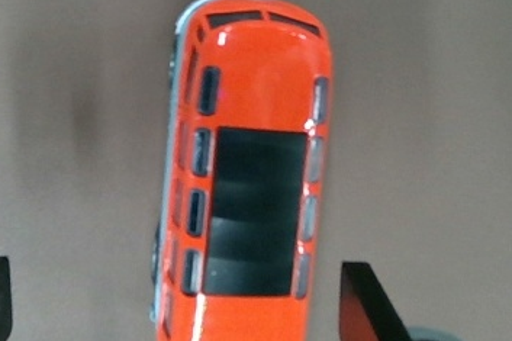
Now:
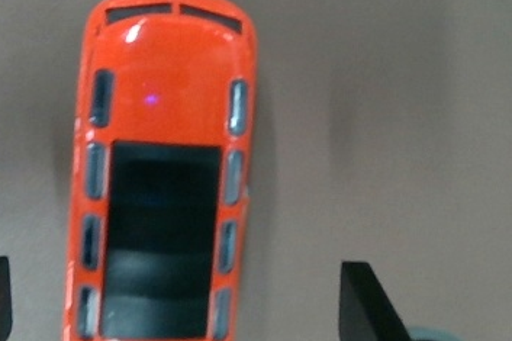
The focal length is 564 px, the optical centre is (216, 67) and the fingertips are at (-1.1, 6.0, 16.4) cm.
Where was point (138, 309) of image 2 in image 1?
[234, 270]
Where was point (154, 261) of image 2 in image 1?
[249, 229]
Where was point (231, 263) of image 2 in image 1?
[311, 232]
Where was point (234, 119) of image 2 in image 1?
[316, 110]
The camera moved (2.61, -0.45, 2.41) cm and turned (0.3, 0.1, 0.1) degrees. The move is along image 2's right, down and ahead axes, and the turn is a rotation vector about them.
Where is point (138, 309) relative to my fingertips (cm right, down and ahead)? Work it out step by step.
Same point in image 1: (234, 270)
Lens distortion: small
With the camera's turn undone = (234, 270) rotated by (-0.3, -0.1, -0.1) degrees = (233, 273)
Parallax in x = 233 - 138 = 95 px
Pixels from centre = 233 - 216 = 17 px
Depth = (focal length × move right - pixels from centre × move ahead) / parallax = (564 × 2.61 - 17 × 2.41) / 95 = (1472.04 - 40.97) / 95 = 1431.07 / 95 = 15.1 cm
Right of the camera = (x - centre x) × depth / focal length = (138 - 216) × 15.1 / 564 = -2.1 cm
Down from the camera = (y - centre y) × depth / focal length = (309 - 67) × 15.1 / 564 = 6.5 cm
Offset = (right, down, depth) - fingertips = (-2.1, 6.5, 15.1) - (-1.1, 6.0, 16.4) = (-1.0, 0.5, -1.3) cm
Is that point where the fingertips would close? yes
